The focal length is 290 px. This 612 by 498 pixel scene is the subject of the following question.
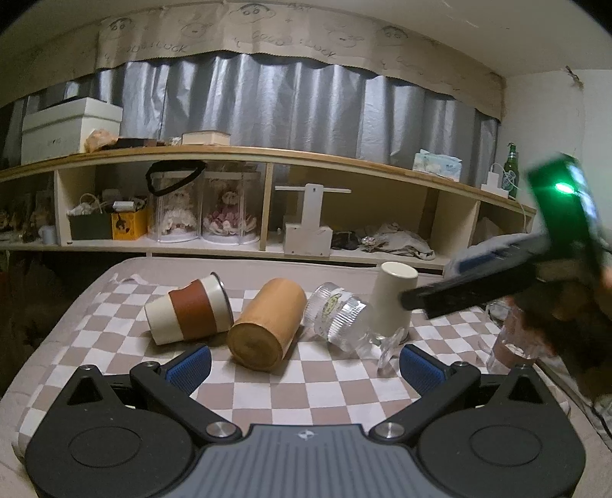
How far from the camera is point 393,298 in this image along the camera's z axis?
374 millimetres

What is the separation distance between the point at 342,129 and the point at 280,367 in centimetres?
91.7

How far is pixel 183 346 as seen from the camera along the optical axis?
334 millimetres

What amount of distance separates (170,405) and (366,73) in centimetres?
117.3

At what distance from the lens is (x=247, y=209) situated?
796 mm

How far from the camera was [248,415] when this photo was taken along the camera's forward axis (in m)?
0.255

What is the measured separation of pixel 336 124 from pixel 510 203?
2.317 ft

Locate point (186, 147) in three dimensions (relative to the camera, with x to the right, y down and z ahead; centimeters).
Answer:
(-30.6, -33.9, 63.7)

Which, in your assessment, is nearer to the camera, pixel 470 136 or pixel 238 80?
pixel 238 80

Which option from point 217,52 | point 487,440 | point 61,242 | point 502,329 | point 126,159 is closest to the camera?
point 487,440

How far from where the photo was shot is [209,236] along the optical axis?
815 millimetres

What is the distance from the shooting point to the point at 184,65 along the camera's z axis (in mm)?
777

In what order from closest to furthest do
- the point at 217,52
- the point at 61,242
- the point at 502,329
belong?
1. the point at 502,329
2. the point at 61,242
3. the point at 217,52

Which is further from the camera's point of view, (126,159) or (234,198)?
(234,198)

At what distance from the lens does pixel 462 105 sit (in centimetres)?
92.3

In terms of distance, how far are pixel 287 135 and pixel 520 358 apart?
98.0 cm

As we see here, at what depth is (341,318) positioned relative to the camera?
0.346 metres

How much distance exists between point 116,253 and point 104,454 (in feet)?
2.989

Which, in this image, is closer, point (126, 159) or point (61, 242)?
point (126, 159)

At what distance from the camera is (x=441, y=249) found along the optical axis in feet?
3.298

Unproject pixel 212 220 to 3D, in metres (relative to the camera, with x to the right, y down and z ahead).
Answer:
(-0.276, -0.176, 0.815)

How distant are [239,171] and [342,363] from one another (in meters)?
0.617

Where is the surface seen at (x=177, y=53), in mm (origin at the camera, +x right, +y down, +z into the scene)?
(-470, -831, 729)
